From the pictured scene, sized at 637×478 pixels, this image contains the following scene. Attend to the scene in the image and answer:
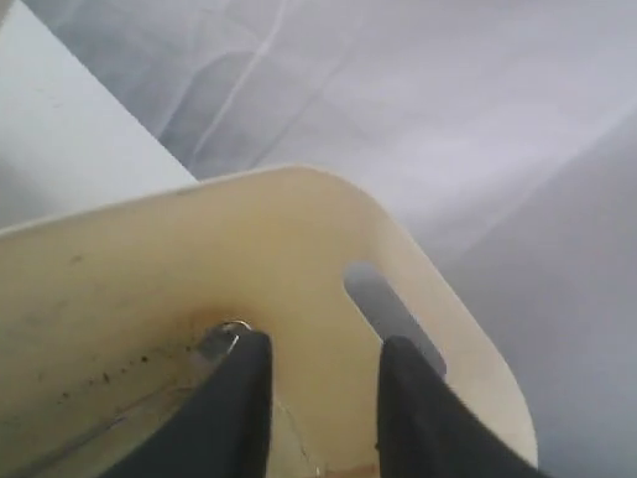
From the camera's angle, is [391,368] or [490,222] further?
[490,222]

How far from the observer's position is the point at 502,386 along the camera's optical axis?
0.292 metres

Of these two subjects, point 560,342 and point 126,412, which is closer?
point 126,412

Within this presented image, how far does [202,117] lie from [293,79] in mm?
111

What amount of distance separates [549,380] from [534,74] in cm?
23.9

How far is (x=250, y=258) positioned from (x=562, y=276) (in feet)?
0.794

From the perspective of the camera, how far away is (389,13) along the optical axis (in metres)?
0.439

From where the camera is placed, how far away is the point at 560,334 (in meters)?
0.463

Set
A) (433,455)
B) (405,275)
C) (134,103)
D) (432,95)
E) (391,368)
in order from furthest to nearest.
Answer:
(134,103) > (432,95) > (405,275) > (391,368) > (433,455)

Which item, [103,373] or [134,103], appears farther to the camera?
[134,103]

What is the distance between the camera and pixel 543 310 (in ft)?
1.521

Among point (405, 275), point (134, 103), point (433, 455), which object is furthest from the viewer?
point (134, 103)

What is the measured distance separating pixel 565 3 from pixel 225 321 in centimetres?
29.3

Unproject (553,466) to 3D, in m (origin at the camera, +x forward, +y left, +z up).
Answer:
(0.510, -0.196, -0.189)

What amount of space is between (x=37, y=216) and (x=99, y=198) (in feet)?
0.149

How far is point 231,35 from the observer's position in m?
0.520

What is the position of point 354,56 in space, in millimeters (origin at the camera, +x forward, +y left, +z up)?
(468, -28, 141)

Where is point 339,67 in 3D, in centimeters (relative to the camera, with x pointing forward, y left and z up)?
(47.9, -1.7, 13.5)

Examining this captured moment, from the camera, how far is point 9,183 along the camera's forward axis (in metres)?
0.408

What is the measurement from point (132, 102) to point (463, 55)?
31.8cm

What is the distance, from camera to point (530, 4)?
0.390 metres

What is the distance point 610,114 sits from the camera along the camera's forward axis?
388mm

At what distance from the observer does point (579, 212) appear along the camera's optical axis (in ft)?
1.384
